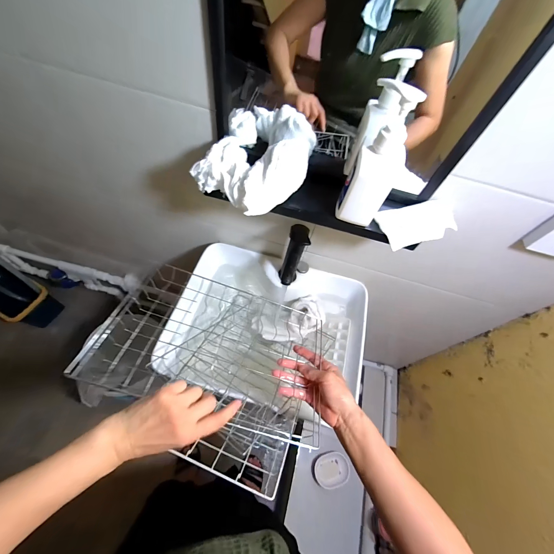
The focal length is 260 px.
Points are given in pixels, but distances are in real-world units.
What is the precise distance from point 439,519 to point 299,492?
87.7 cm

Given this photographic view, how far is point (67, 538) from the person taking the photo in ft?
3.61

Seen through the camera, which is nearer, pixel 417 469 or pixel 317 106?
pixel 317 106

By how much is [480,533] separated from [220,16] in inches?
46.25

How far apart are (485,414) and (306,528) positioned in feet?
2.47

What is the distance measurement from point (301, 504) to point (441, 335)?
0.84 meters

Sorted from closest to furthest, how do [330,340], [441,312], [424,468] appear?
[330,340] → [424,468] → [441,312]

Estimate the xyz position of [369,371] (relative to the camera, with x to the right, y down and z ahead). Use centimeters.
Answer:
(42.2, 43.1, 120.7)

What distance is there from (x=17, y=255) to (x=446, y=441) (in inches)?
70.16

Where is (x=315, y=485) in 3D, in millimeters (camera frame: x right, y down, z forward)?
(148, 806, 1021)

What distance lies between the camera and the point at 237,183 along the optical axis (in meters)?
0.41

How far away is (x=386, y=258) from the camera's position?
1191 millimetres

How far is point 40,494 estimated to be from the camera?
26.7cm

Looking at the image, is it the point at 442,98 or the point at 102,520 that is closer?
the point at 442,98

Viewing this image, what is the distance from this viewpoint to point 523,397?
2.077ft

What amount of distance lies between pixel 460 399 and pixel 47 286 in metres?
1.76

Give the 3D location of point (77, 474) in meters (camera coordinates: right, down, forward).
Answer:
(-0.217, 0.215, 0.286)

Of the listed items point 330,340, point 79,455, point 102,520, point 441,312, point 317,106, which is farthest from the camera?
point 102,520

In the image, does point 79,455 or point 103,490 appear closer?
point 79,455

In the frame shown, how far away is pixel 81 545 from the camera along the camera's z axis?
1.11 metres

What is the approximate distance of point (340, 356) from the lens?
0.66m

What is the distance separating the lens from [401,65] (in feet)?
1.25

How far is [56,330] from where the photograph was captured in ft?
4.30
